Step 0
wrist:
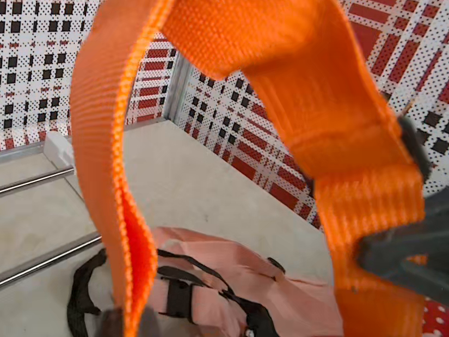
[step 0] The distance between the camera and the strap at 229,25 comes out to 0.129 metres.
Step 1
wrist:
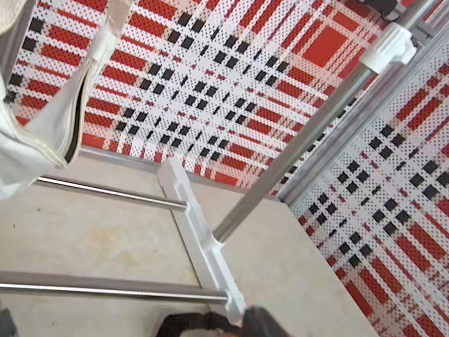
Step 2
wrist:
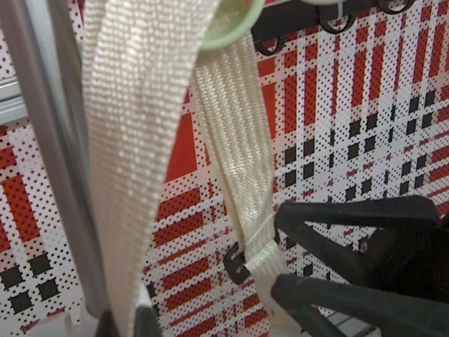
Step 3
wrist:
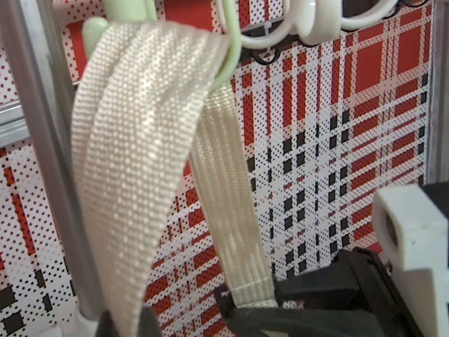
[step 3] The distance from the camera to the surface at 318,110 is 0.647 metres.
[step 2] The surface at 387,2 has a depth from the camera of 0.443 metres.
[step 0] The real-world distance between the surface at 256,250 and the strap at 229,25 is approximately 0.627 metres.
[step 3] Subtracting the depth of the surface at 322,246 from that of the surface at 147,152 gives -0.697 metres.
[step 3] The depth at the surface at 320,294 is 0.268 metres.
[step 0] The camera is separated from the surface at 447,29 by 0.696 metres.
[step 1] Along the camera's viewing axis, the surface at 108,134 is 0.711 metres out.
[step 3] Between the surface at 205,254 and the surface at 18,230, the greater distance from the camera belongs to the surface at 205,254.
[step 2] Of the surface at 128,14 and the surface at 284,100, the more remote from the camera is the surface at 284,100.
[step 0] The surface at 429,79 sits 0.730 metres from the camera.
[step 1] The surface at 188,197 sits 0.663 metres from the camera.
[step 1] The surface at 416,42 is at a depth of 0.858 metres.
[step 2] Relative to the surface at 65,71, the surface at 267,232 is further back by 0.135 metres.
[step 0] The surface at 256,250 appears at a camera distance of 0.727 metres.
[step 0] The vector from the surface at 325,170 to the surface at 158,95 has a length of 0.877 metres.
